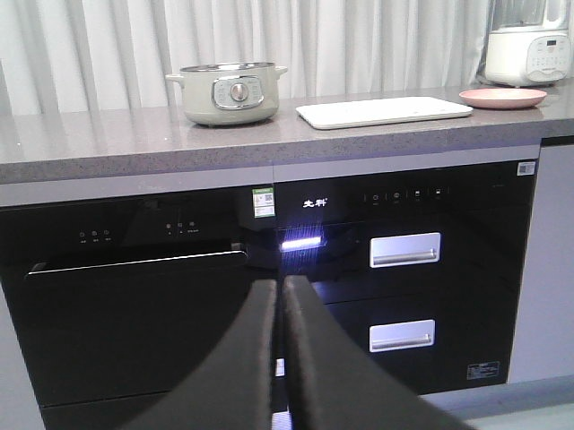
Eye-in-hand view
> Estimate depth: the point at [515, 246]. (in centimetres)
About 104.4 cm
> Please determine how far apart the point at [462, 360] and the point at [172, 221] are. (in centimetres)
About 81.4 cm
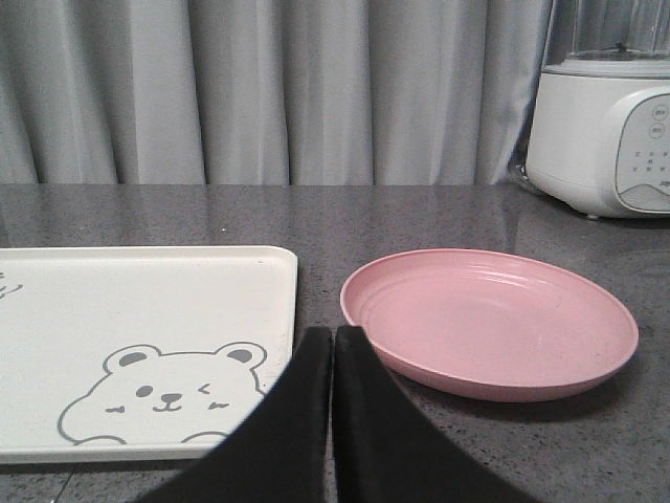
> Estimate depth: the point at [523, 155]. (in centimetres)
About 76.1 cm
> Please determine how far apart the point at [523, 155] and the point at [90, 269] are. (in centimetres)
About 59.2 cm
